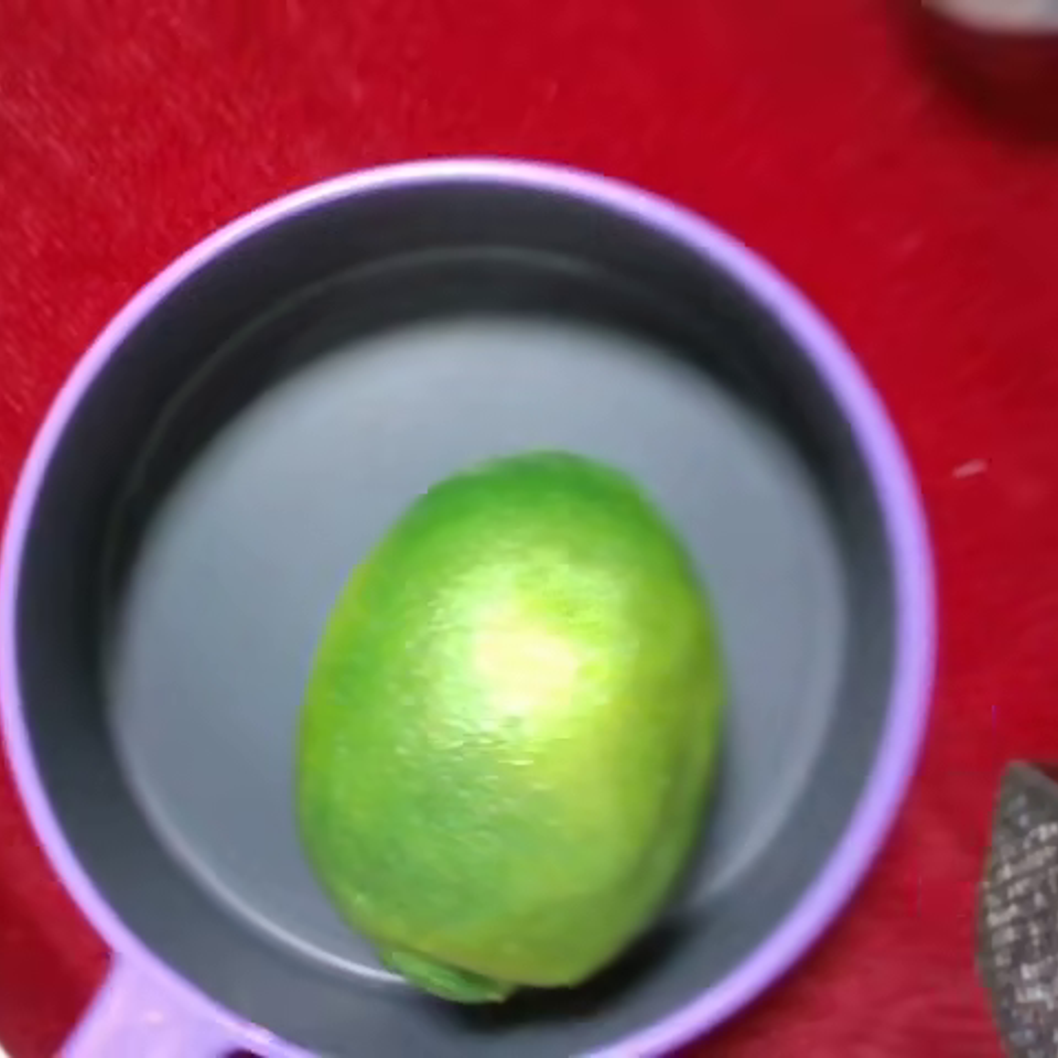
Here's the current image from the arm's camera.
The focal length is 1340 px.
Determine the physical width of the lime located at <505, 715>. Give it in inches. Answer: I'd say 2.5 inches.
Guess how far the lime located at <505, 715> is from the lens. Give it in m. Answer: Around 0.185 metres.
